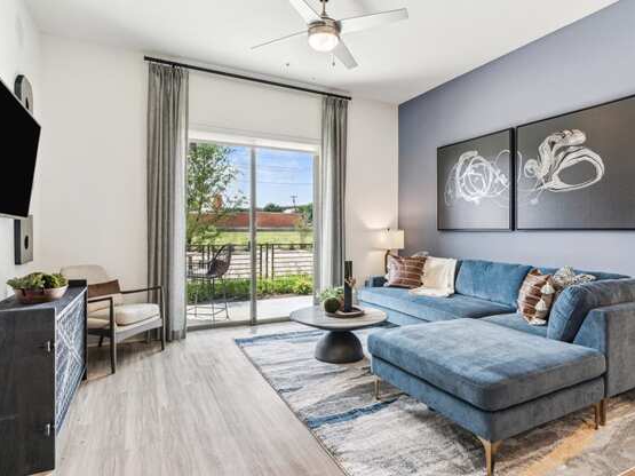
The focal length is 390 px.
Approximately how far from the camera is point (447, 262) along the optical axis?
4.42 meters

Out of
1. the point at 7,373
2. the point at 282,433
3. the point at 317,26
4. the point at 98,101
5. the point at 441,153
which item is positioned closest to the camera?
the point at 7,373

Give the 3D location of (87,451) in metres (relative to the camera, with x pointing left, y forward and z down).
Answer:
(1.22, 2.12, 1.13)

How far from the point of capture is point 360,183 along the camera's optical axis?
5374 millimetres

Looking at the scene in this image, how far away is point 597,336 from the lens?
7.25ft

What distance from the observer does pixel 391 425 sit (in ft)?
7.54

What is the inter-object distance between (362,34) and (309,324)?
2680 millimetres

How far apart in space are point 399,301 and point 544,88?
2.49 metres

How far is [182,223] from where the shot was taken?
4246 millimetres

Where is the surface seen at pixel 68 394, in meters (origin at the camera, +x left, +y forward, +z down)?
(1.46, 2.35, 0.92)

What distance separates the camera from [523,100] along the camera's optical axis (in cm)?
380

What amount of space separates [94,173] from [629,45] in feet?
15.9

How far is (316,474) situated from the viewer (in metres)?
1.87

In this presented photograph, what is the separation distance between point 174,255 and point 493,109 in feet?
12.3

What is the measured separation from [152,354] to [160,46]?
3034mm

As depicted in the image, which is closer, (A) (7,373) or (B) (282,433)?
(A) (7,373)

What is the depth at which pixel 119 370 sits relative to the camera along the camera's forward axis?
10.8 ft

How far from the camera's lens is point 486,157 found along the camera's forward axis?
4.18 metres

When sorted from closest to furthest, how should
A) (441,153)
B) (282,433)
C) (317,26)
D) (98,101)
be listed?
(282,433)
(317,26)
(98,101)
(441,153)

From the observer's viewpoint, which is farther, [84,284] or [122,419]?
[84,284]

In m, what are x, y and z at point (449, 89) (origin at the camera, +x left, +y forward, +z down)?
(-1.62, 4.71, -1.82)

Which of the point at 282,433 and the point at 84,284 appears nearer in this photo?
the point at 282,433

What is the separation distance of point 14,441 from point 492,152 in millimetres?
4388
